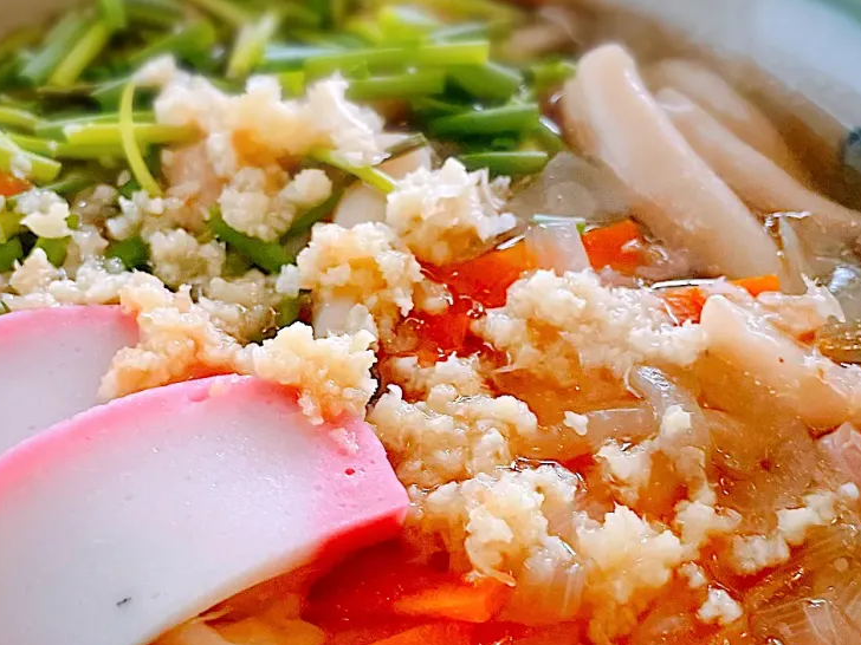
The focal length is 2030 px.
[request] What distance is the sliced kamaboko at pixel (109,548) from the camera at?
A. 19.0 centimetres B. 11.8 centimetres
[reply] A
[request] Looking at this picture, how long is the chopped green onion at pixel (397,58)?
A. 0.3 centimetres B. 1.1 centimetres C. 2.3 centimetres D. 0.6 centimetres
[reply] C
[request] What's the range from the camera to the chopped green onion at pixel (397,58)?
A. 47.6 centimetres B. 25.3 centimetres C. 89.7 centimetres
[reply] B
